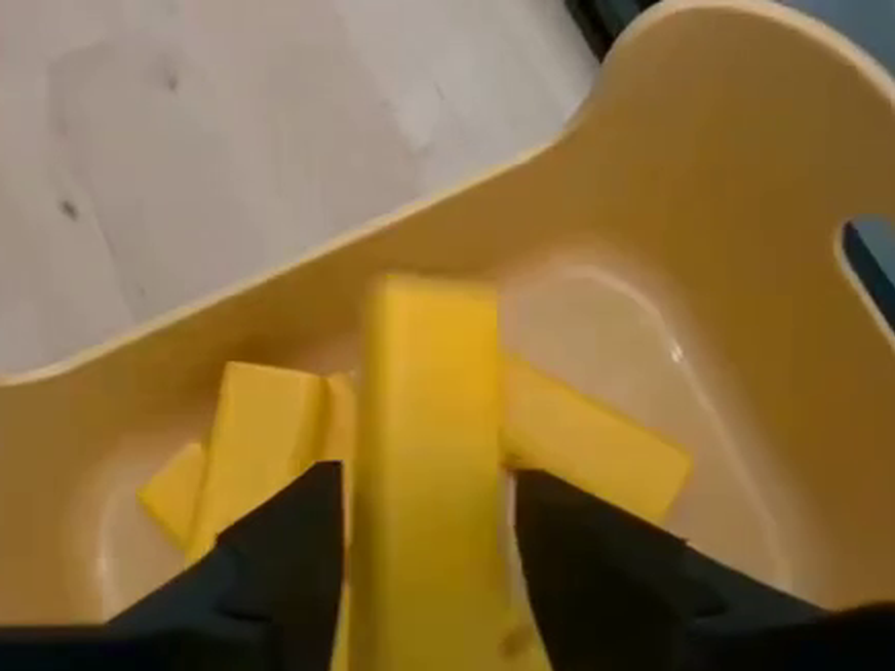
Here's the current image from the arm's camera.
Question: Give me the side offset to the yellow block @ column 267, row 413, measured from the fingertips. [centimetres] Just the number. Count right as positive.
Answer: -3.4

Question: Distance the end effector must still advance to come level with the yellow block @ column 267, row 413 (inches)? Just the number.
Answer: 1.9

